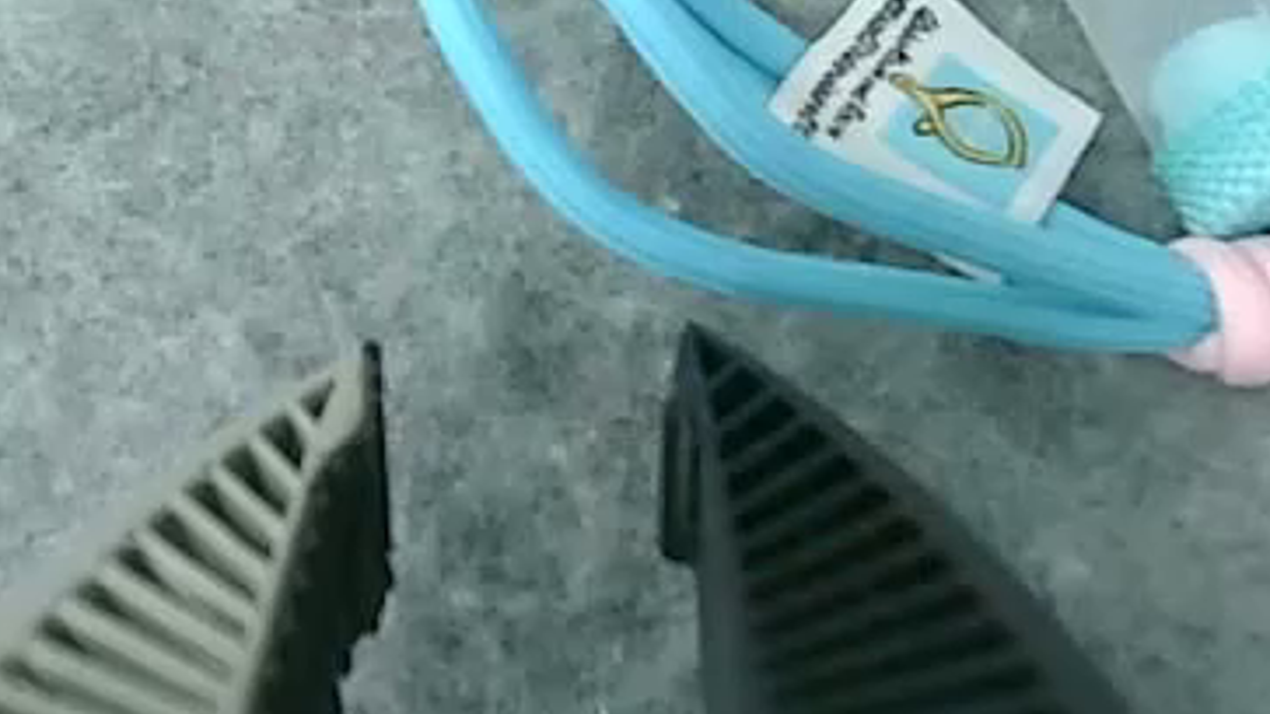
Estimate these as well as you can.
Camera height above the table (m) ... 0.162
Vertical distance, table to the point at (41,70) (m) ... 0.000
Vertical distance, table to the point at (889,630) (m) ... 0.062
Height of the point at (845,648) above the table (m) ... 0.064
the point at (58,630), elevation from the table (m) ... 0.065
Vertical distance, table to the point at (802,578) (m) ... 0.058
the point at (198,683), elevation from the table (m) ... 0.069
